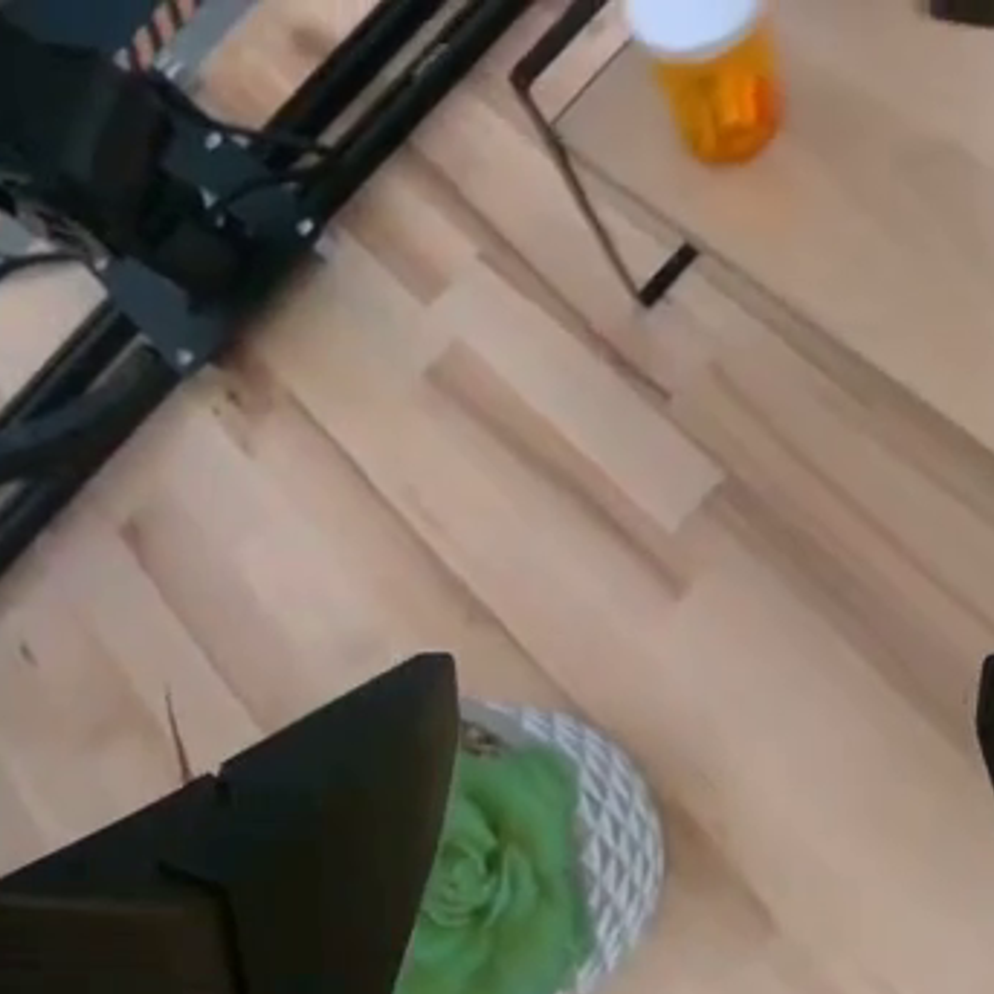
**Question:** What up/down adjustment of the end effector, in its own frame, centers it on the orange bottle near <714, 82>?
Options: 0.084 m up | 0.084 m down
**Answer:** 0.084 m up

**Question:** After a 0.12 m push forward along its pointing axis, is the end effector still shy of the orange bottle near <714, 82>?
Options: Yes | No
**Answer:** Yes

